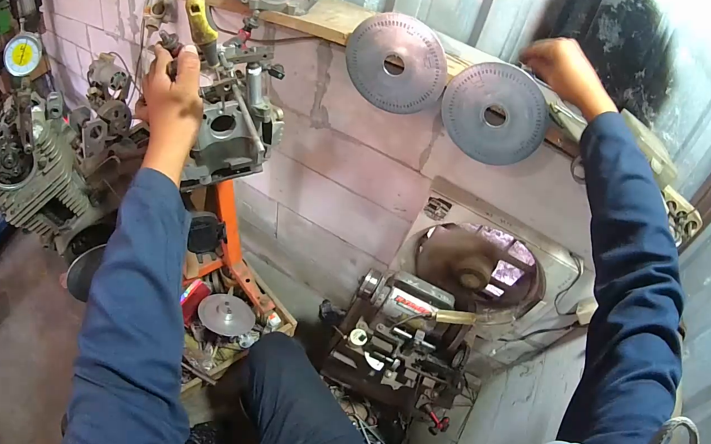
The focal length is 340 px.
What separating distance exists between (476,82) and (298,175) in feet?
1.907

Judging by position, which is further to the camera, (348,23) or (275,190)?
(275,190)

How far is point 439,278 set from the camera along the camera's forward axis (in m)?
0.915

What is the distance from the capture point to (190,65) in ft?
0.945

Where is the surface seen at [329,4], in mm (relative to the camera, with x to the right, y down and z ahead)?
(-46, -439, 593)

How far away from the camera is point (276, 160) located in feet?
3.006

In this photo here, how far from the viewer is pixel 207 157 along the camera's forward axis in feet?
1.389

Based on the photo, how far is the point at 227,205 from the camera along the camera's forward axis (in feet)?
2.209

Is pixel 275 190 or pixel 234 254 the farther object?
pixel 275 190

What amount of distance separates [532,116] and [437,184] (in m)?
0.277

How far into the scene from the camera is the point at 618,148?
31.5 cm

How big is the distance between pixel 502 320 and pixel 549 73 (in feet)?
2.174

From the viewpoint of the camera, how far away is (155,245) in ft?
0.895

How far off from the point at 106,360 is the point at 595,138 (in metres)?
0.576

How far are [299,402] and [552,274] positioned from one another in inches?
22.89

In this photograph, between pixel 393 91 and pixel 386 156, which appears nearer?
pixel 393 91

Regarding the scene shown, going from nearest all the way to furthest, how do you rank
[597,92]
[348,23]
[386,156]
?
1. [597,92]
2. [348,23]
3. [386,156]

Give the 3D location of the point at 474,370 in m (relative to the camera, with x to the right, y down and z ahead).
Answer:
(0.468, 0.585, 1.194)

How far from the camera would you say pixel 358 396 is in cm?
92.2

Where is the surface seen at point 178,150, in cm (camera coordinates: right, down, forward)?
(-17.8, -7.0, 30.8)

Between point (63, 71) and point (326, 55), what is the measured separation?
2.041m

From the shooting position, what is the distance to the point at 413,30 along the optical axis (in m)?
0.441

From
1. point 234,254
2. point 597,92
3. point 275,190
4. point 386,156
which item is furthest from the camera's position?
point 275,190
